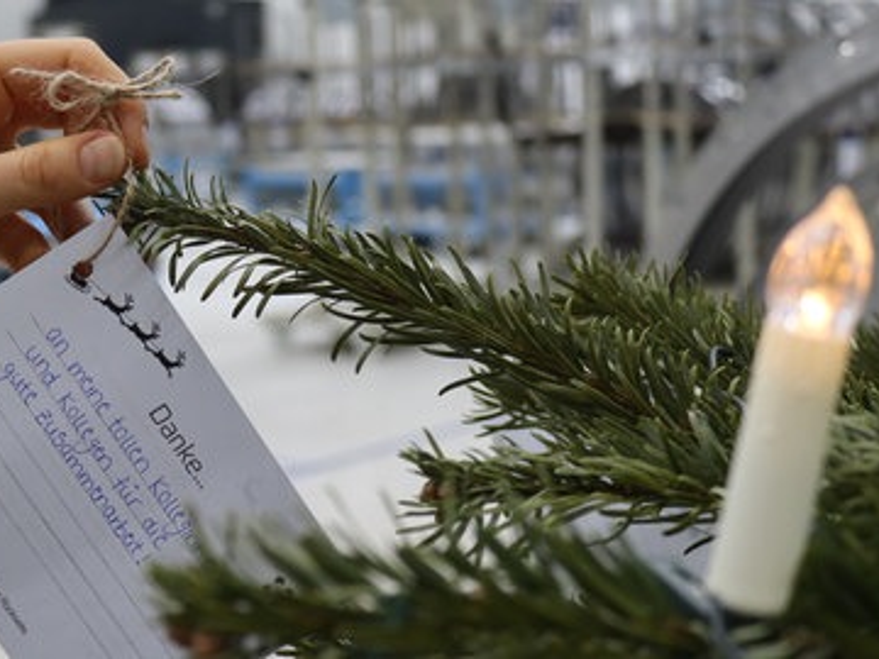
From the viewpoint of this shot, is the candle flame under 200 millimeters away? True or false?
False
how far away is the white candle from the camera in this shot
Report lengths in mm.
500 millimeters
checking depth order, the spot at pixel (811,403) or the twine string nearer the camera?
The spot at pixel (811,403)
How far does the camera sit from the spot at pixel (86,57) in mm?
878 millimeters
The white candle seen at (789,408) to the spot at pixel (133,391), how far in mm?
356 millimeters
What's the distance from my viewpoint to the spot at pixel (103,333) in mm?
818 millimeters
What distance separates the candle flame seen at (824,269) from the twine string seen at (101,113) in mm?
402 millimeters
